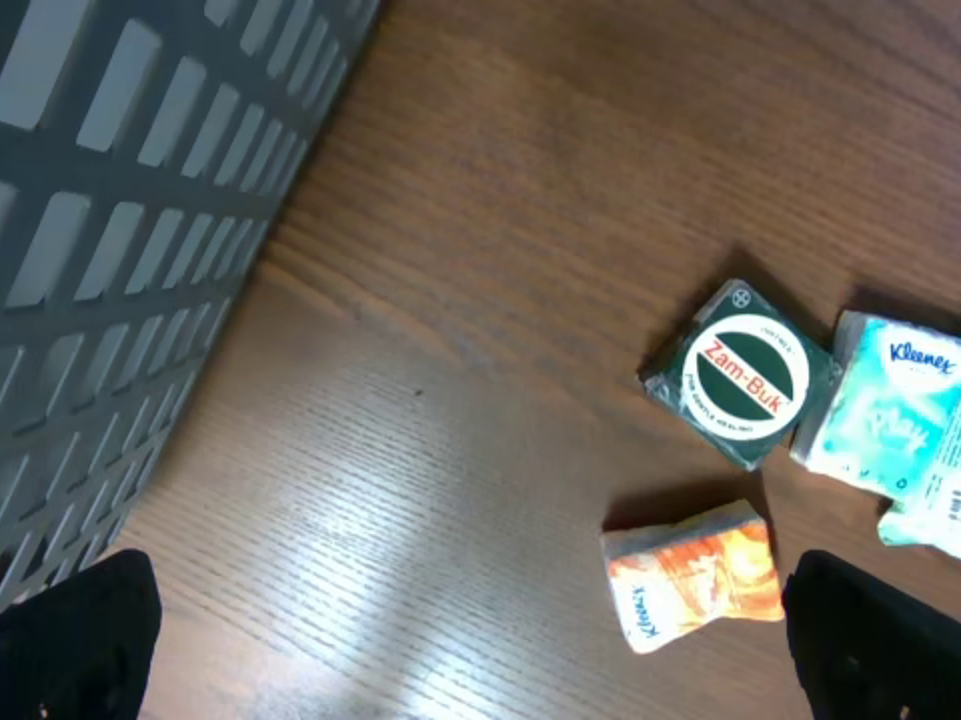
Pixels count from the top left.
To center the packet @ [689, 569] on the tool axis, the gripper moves 4.0 inches to the right and 5.4 inches down.
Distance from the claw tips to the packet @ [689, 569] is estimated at 8.9 inches.
